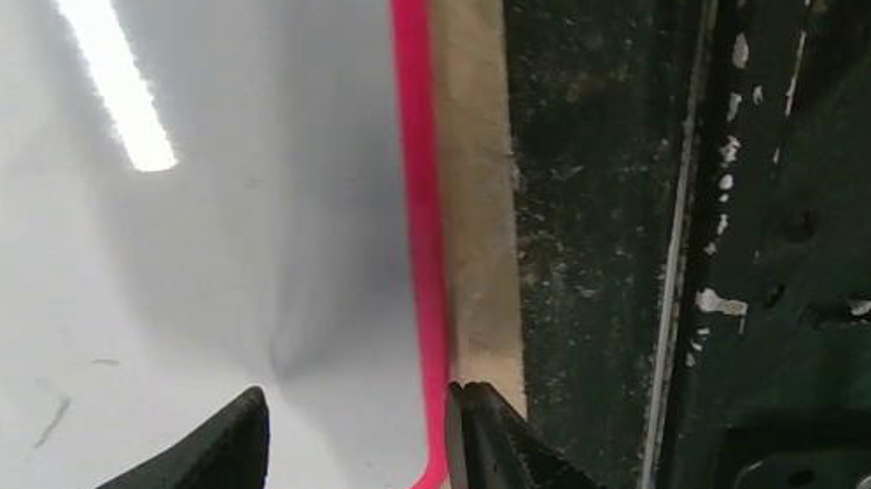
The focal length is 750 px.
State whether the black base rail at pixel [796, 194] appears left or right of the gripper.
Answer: Should be right.
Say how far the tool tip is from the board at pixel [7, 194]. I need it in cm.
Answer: roughly 7.4cm
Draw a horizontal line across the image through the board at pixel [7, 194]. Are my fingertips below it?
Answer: Yes.
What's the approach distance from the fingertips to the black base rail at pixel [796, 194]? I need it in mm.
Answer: The black base rail at pixel [796, 194] is 16mm ahead.
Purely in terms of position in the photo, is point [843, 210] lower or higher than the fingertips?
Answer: In the photo, point [843, 210] appears higher than the fingertips.
